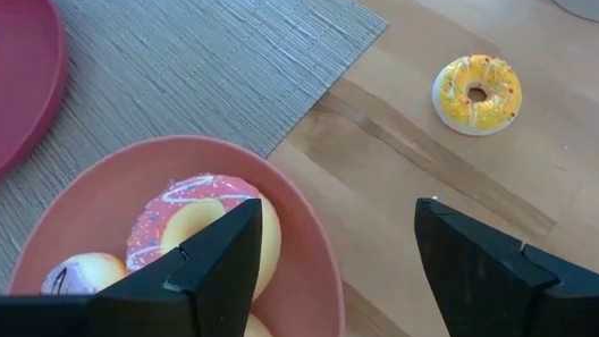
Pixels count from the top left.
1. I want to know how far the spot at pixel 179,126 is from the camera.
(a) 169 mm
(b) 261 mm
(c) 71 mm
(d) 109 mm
(b) 261 mm
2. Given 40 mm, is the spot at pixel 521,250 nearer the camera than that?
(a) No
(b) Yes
(a) No
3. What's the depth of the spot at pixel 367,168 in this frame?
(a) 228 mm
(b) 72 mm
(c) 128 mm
(a) 228 mm
